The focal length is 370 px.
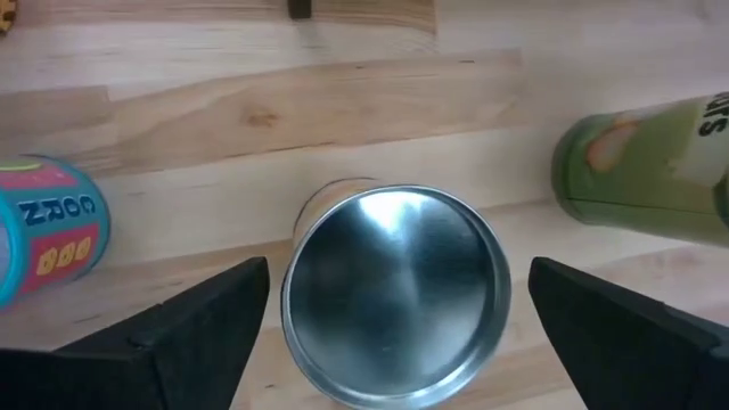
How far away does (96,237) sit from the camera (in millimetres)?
166

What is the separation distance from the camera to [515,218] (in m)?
0.219

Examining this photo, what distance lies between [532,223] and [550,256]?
0.083 ft

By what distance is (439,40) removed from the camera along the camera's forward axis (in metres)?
0.199

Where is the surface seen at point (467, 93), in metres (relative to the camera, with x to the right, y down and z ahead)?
(0.056, -0.064, 0.205)

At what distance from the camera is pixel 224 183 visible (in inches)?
7.44

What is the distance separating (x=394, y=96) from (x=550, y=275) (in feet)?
0.436

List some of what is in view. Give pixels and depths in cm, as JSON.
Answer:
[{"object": "can", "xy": [395, 290], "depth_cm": 11.0}]

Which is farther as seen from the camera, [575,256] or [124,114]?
[575,256]

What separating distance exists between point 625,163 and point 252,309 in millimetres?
174

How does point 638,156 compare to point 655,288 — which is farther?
point 655,288

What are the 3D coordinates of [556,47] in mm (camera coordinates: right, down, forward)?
(109, -93, 211)

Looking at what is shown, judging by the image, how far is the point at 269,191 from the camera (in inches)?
7.60

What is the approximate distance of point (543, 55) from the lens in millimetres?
210

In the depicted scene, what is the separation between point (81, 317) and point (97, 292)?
1.5cm

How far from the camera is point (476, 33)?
20.2 cm

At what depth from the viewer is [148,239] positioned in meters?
0.186
